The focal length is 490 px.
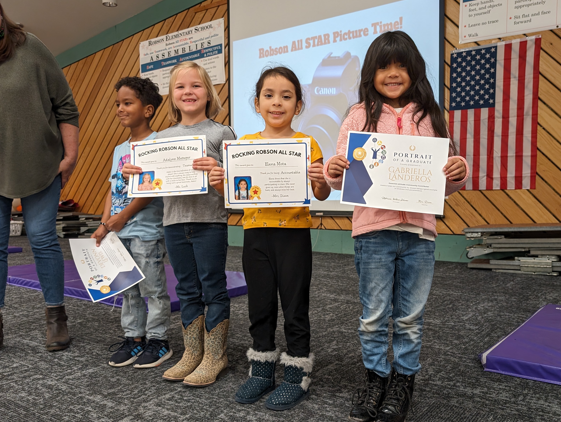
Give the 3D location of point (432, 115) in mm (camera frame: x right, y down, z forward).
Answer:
(414, -258, 1319)

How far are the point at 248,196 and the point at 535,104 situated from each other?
10.3 ft

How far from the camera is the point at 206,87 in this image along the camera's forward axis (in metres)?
1.65

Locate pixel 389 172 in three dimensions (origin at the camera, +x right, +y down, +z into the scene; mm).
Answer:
(277, -99, 1238)

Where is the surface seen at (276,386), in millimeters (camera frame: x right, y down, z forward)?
(-11, 548, 1516)

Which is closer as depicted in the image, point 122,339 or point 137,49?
point 122,339

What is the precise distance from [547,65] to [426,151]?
3021mm

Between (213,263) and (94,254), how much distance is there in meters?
0.52

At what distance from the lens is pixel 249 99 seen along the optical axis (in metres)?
4.61

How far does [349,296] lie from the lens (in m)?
2.79

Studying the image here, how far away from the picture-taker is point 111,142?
705 cm

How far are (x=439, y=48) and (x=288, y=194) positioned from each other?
123 inches

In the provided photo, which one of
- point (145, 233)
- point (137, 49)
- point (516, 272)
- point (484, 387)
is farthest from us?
point (137, 49)

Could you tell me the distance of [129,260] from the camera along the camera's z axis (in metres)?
1.74

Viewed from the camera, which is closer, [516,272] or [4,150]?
[4,150]

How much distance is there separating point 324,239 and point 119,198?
10.3ft

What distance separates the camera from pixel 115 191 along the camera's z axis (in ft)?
6.05

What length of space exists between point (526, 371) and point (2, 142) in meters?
2.02

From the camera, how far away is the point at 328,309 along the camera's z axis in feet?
8.13

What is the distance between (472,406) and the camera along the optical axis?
1.36 m

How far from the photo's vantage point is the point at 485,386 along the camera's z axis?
58.9 inches

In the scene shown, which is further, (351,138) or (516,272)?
(516,272)

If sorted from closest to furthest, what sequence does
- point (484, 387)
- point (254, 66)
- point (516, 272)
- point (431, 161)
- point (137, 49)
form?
1. point (431, 161)
2. point (484, 387)
3. point (516, 272)
4. point (254, 66)
5. point (137, 49)
